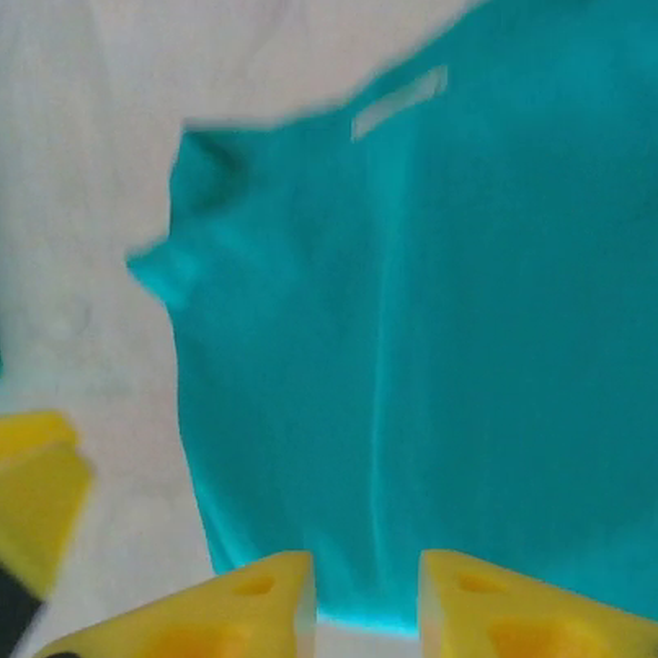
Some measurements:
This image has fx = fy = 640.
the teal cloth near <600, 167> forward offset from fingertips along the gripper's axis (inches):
4.2
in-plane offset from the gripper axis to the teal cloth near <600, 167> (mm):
right 63, up 39
